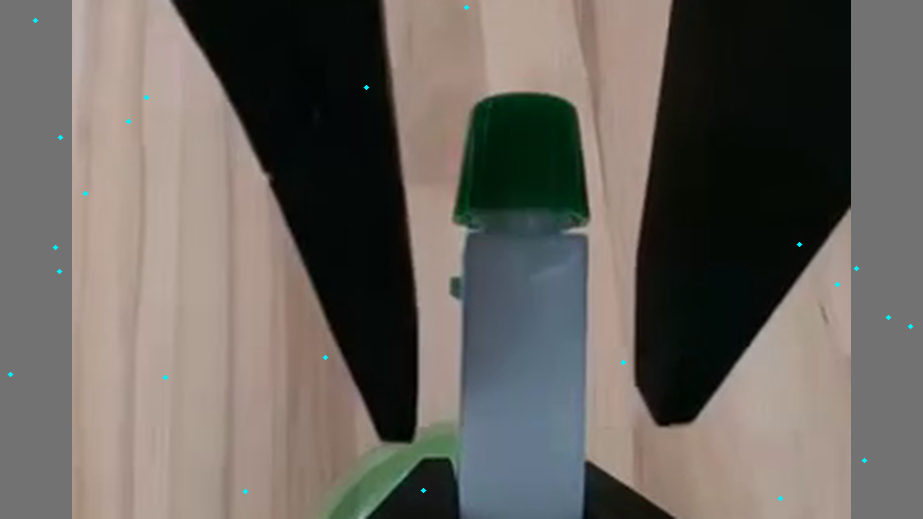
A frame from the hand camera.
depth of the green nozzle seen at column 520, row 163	8.8 cm
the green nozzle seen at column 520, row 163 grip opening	1.3 cm
